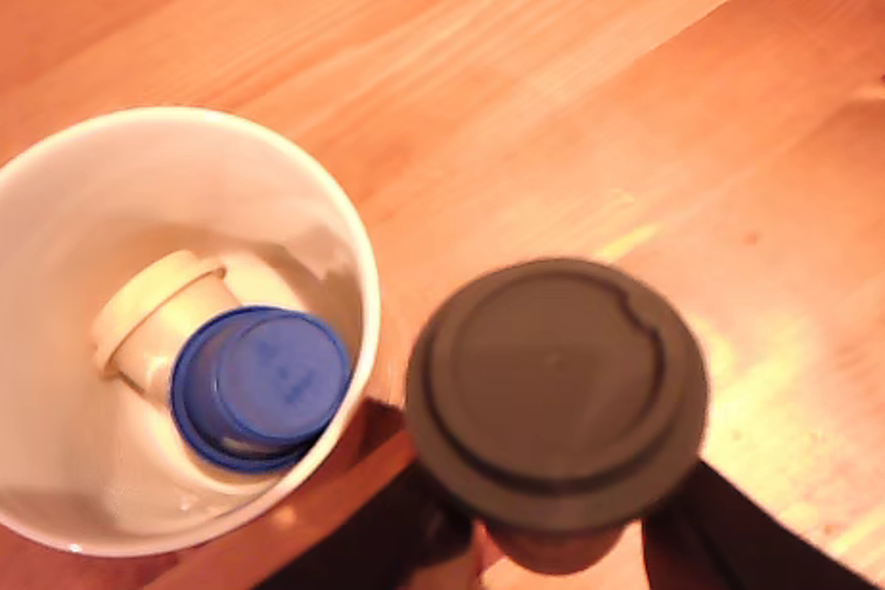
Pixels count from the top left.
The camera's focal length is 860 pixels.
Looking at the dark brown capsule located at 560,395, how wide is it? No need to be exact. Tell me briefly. Looks like 3 cm.
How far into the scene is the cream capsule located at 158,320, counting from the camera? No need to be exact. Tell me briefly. Approximately 19 cm.
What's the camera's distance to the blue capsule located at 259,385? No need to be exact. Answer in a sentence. The depth is 15 cm.
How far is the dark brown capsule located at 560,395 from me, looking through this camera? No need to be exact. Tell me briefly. Roughly 9 cm.
